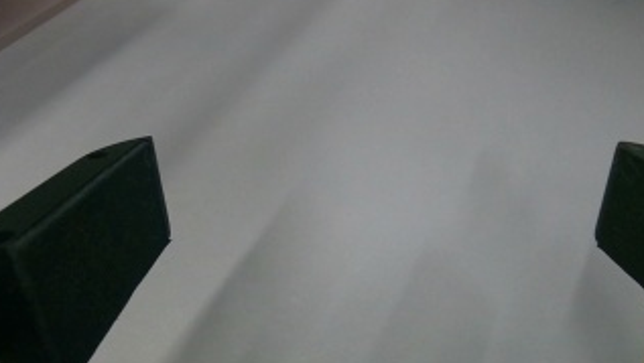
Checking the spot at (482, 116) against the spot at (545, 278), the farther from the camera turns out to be the spot at (482, 116).
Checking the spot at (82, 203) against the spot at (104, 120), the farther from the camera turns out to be the spot at (104, 120).
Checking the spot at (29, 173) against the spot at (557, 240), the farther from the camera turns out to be the spot at (29, 173).
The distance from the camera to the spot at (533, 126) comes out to 143 mm.
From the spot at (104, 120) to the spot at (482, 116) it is 129 mm.
